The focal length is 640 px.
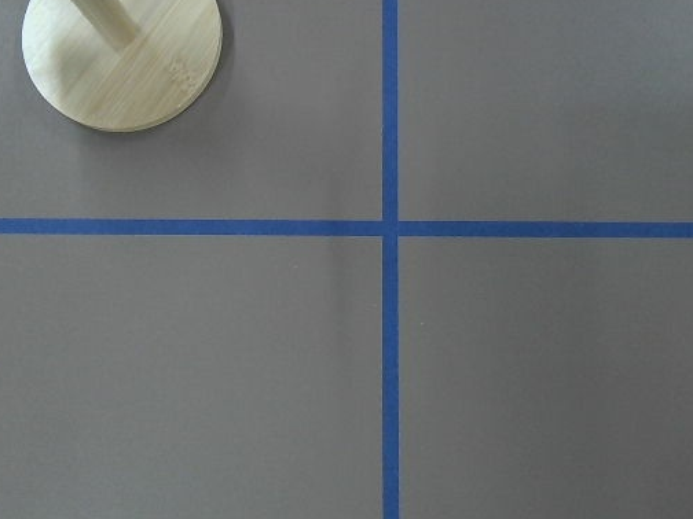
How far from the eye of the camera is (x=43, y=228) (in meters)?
0.403

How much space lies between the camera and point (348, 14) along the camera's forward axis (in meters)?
0.416

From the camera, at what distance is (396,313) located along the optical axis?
1.322 ft

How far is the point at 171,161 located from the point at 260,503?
0.724 ft

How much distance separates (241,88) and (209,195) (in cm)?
7.3

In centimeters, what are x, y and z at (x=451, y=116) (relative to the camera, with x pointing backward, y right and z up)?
(-41.2, 6.8, 9.3)

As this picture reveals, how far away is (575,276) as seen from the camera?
0.406 m

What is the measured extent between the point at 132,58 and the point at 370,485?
305mm

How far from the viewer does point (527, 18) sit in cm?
41.8

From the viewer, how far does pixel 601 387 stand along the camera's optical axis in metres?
0.402

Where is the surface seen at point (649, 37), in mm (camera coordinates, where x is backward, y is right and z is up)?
(-418, 199, 146)

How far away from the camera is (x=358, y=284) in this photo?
1.325 feet

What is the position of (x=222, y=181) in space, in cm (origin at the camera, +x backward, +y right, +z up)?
(-40.7, -8.0, 5.0)

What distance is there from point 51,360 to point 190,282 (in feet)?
0.324

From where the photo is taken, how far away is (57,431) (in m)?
0.395

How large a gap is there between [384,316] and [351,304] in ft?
0.072

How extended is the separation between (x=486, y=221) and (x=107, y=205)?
0.241 meters

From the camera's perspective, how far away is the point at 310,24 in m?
0.415
